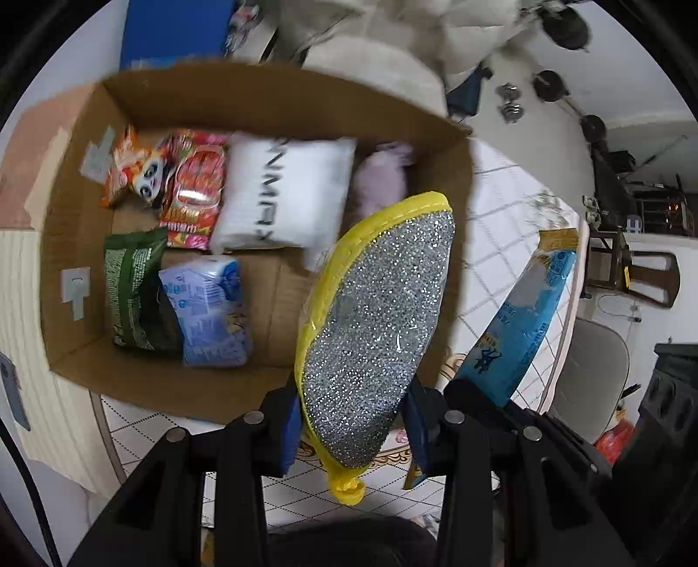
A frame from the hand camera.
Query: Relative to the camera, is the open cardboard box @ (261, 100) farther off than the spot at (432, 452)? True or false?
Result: true
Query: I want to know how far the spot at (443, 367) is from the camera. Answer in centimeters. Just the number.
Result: 24.1
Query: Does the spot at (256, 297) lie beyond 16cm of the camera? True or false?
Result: true
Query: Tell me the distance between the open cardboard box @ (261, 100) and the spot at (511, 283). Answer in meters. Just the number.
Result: 0.378
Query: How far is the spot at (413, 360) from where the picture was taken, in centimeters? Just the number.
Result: 9.8
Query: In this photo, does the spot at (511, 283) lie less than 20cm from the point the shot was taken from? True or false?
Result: false
